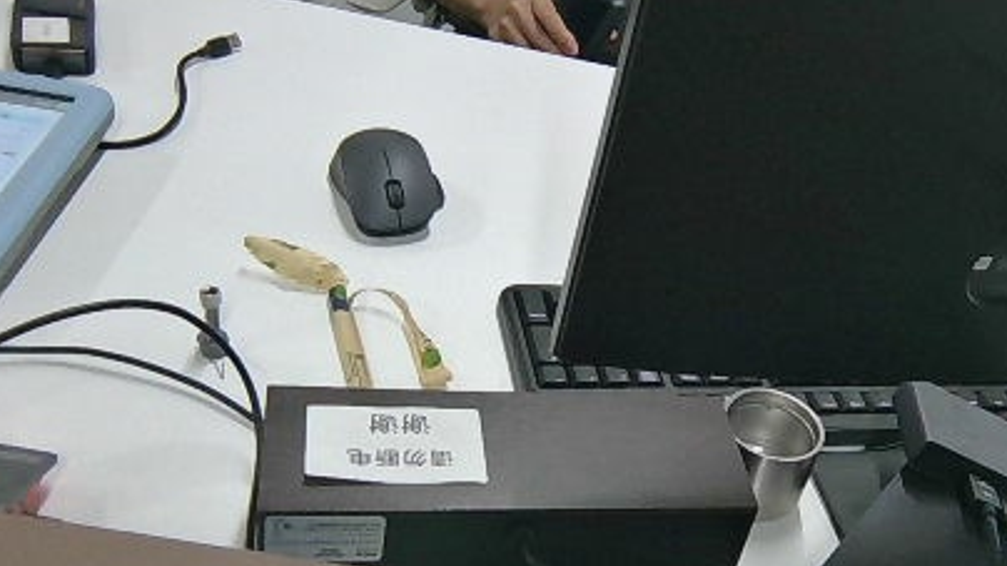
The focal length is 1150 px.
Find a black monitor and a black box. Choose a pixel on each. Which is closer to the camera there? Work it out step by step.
Black monitor: pixel (973, 33), depth ≈ 41.4 cm
Black box: pixel (619, 497), depth ≈ 53.5 cm
Compare the depths: 41.4 < 53.5
Closer: black monitor
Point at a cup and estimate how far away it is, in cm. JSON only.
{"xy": [778, 432], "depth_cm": 64.6}
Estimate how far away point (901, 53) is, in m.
0.414
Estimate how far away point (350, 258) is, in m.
0.740
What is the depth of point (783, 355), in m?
0.512
